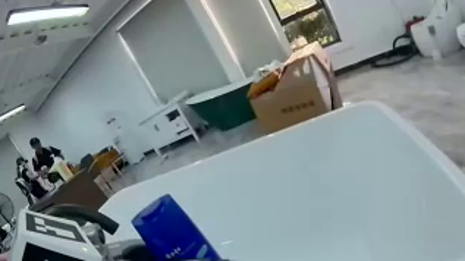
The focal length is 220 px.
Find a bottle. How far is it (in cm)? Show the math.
Location: (173, 229)
Edge pixels: (153, 255), (194, 224)
Span in the image = sqrt((194 - 153)**2 + (255 - 224)**2) = 51 px
True span ~ 5.4 cm
Depth = focal length * true span / span in the image = 220 * 5.4 / 51 = 23.3 cm
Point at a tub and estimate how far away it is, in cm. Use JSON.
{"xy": [376, 201], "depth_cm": 63.9}
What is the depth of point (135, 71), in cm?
396.2
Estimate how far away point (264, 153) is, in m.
0.90
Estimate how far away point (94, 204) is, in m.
2.09
